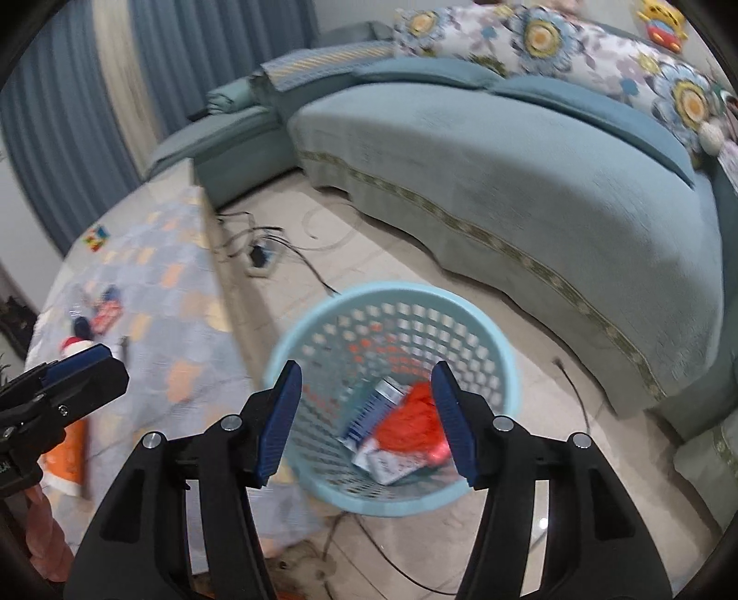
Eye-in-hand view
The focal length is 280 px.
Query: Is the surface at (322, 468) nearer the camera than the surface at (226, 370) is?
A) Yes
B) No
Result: B
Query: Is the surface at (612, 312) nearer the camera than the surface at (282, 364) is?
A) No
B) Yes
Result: A
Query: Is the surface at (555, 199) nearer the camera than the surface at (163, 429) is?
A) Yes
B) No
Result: B
